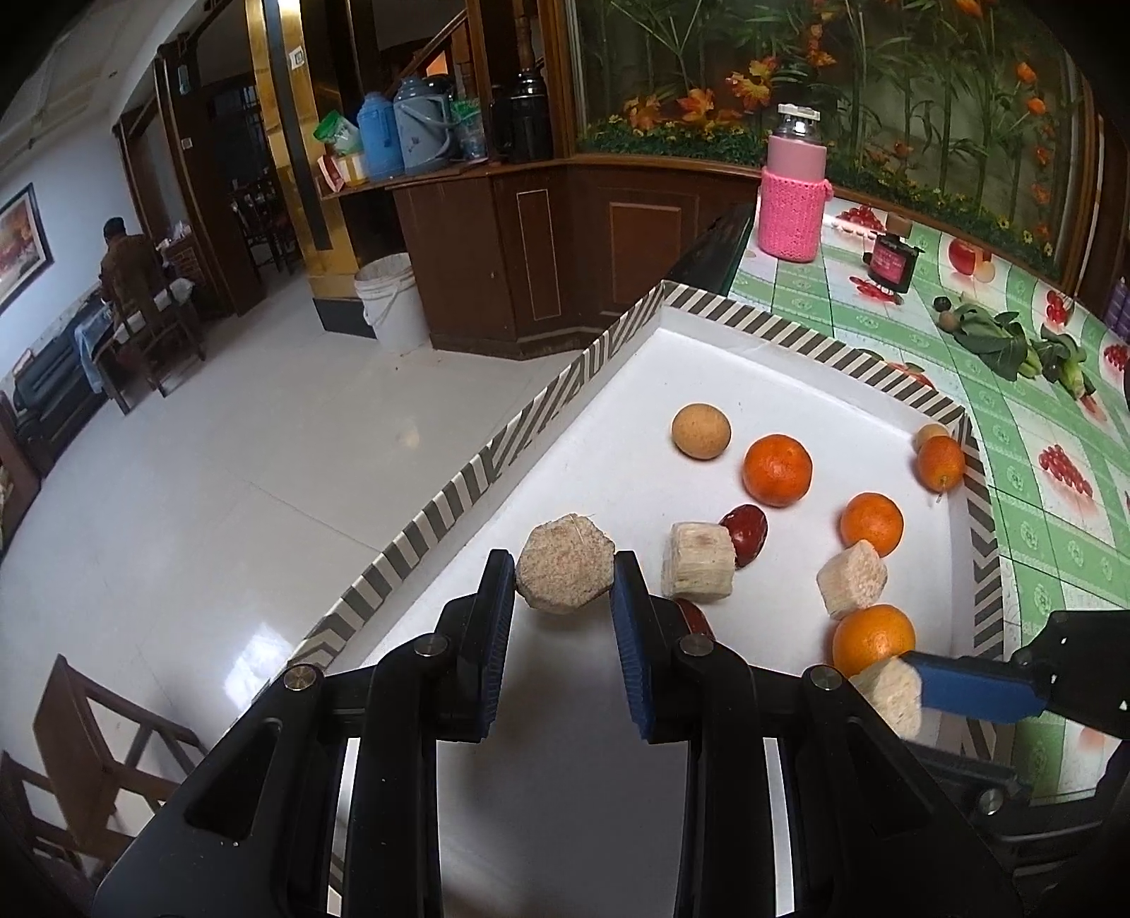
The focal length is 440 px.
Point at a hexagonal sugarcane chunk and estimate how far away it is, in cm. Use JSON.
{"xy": [563, 574], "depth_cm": 11.1}
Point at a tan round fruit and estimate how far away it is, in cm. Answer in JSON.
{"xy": [701, 431], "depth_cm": 18.8}
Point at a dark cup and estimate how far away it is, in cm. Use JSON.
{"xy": [892, 258], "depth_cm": 34.8}
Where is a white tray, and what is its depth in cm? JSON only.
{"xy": [813, 347], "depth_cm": 22.8}
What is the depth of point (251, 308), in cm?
264.7
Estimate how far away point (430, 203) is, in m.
1.233
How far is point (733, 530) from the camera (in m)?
0.156
